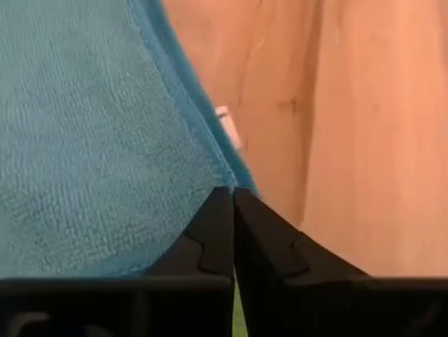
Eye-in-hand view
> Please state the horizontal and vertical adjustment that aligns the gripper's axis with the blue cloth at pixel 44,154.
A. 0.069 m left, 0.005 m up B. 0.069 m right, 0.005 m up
A.
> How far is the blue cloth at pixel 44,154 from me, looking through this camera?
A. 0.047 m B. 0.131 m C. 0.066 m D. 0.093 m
B.
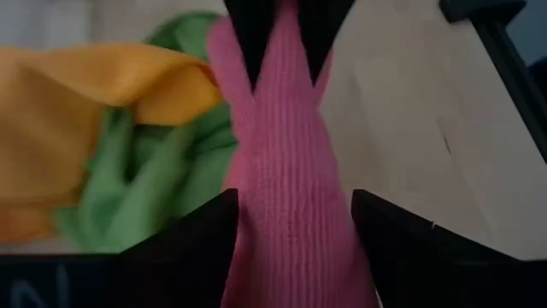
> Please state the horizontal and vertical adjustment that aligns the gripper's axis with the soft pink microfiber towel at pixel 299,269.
0.003 m left, 0.005 m down
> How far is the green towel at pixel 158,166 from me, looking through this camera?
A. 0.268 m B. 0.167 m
B.
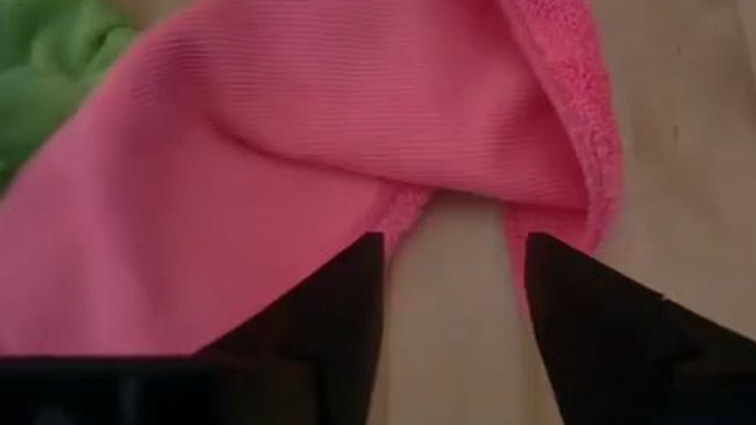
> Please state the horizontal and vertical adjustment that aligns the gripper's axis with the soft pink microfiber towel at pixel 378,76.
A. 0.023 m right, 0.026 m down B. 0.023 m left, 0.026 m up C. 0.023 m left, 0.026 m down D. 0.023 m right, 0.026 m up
B.
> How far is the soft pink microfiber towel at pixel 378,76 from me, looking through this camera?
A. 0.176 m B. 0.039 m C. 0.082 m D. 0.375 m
A.
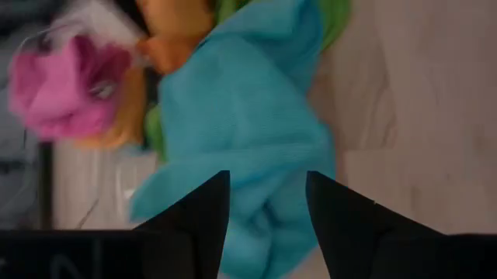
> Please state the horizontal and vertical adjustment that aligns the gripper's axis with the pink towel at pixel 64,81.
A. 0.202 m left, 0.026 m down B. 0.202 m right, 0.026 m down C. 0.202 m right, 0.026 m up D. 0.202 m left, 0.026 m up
D.
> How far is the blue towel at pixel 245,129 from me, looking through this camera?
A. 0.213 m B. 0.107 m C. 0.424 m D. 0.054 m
A.
